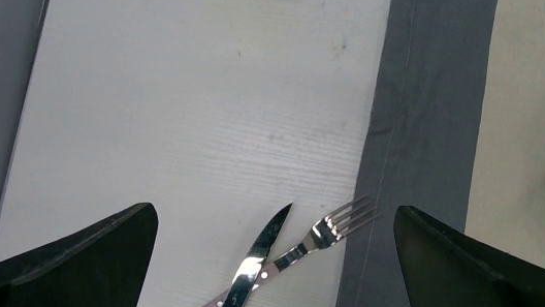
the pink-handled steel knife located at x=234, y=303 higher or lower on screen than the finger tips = lower
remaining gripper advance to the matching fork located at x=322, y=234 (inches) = 3.8
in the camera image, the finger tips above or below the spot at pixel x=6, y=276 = above
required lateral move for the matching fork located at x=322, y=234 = right
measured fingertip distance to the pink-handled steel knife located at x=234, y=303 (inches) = 8.8
